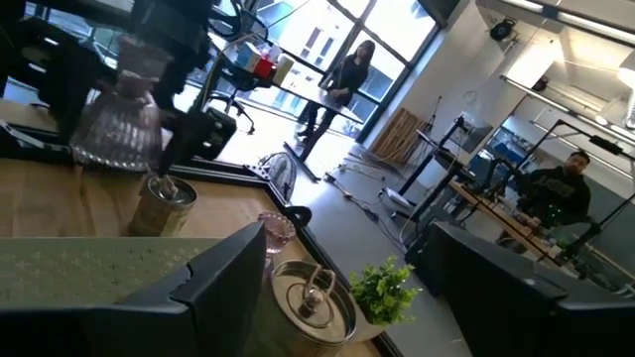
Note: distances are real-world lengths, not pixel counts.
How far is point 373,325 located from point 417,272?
2.807 metres

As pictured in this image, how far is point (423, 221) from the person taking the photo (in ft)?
11.604

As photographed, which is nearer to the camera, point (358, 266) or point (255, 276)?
point (255, 276)

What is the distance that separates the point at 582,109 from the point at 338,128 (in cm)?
367.6

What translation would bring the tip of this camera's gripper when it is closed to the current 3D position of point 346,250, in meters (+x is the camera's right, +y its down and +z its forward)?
(0.181, 0.587, 2.609)

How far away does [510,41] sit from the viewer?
18.002 ft

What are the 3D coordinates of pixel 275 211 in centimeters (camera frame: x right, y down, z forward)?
(-12.3, 8.3, 81.3)

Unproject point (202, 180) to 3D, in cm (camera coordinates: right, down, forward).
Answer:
(-28.0, 0.5, 74.2)

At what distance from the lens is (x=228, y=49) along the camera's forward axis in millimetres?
2524

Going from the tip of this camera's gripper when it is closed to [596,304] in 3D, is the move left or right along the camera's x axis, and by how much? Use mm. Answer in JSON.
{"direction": "right", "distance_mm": 38}

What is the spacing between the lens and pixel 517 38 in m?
5.401

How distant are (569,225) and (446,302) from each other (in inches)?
52.44

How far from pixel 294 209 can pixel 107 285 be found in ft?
1.867

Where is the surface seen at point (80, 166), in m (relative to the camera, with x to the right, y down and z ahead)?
(-0.424, -0.022, 0.555)

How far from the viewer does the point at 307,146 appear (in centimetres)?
389.3

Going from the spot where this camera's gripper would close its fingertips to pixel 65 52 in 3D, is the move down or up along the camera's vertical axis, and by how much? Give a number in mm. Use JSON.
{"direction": "up", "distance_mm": 119}

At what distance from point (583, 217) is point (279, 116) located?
147.19 inches

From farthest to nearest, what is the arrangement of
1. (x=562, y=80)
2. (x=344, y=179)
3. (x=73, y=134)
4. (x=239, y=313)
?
(x=562, y=80), (x=344, y=179), (x=73, y=134), (x=239, y=313)

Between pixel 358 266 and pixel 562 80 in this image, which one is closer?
pixel 358 266

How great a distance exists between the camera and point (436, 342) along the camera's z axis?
2.329m

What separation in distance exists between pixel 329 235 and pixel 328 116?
1.484 meters

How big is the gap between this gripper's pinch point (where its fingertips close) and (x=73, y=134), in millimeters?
259

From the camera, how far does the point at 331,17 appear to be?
4296 mm

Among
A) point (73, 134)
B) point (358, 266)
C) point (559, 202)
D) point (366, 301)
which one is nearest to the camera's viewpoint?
point (73, 134)

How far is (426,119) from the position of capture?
608.6cm

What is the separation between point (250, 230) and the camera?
3.78 inches

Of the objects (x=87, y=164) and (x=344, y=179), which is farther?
(x=344, y=179)
